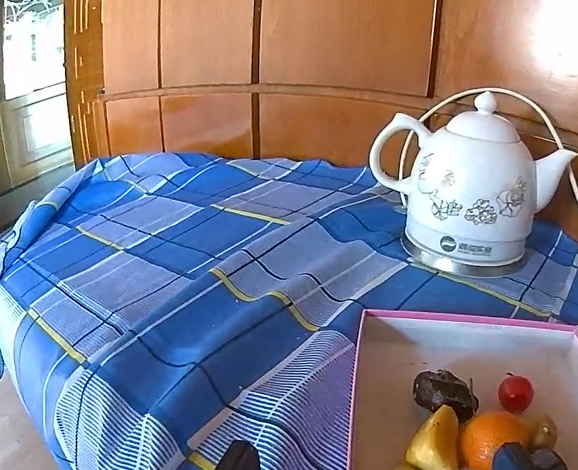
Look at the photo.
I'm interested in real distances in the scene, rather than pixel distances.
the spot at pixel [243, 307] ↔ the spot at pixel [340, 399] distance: 0.128 m
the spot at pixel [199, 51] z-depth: 0.902 m
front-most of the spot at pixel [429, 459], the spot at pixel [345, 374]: the spot at pixel [429, 459]
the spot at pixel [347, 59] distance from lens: 0.672 m
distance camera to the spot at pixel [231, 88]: 0.873 m
